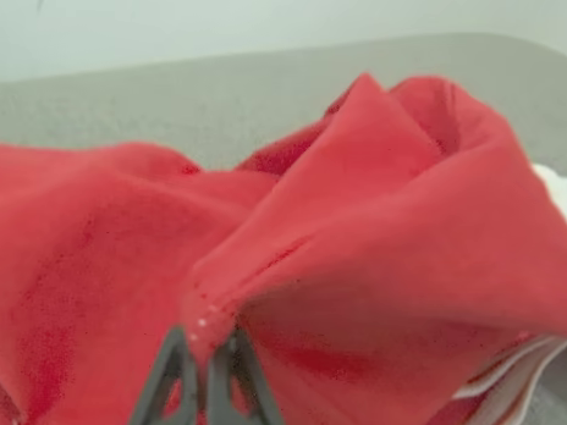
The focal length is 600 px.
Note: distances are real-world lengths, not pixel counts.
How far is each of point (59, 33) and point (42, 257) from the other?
16.22 inches

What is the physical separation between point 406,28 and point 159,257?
66.3cm

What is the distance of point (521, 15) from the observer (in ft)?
2.855

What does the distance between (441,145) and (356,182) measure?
1.44 inches

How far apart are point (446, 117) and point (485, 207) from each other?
0.139ft

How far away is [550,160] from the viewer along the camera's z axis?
403mm

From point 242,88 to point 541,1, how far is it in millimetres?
615

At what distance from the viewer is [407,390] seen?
0.138 m

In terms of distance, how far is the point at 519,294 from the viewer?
13.7 cm

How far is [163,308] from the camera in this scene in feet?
0.488

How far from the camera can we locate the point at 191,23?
0.575m

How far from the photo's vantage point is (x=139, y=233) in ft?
0.490

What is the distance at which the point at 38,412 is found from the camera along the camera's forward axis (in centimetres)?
14.8

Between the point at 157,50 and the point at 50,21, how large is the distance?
0.346 feet

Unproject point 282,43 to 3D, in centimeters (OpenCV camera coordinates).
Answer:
(-0.4, -17.5, 65.2)

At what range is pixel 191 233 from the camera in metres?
0.150

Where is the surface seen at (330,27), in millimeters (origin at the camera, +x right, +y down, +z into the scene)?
(46, -197, 681)

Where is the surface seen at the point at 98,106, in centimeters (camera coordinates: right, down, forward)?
(-11.5, -6.6, 36.5)
